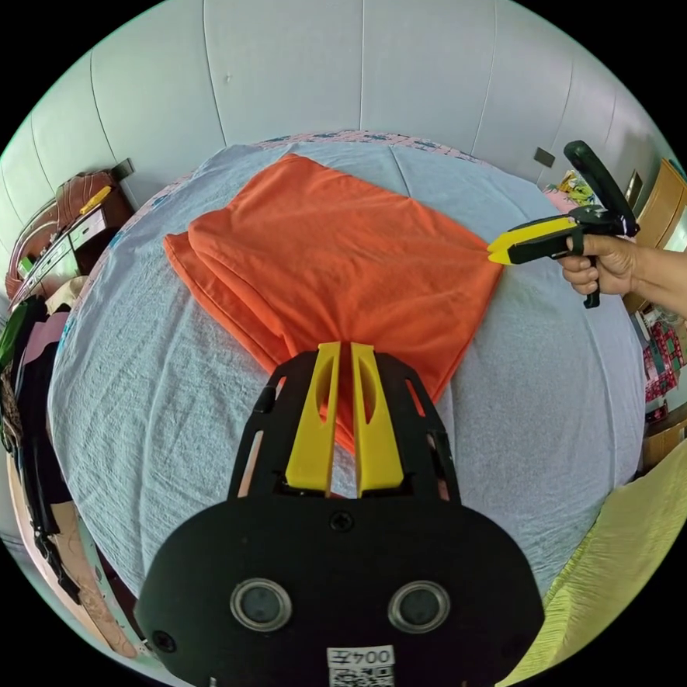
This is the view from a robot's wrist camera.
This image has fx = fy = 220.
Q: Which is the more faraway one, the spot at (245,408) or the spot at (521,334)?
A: the spot at (521,334)
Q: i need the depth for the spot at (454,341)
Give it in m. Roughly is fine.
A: 0.23 meters
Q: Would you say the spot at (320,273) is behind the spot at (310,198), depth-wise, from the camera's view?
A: nope
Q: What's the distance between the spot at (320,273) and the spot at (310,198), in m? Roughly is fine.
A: 0.21 meters
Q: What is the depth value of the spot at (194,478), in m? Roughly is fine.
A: 0.17 meters
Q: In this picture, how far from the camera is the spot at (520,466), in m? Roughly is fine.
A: 0.18 meters
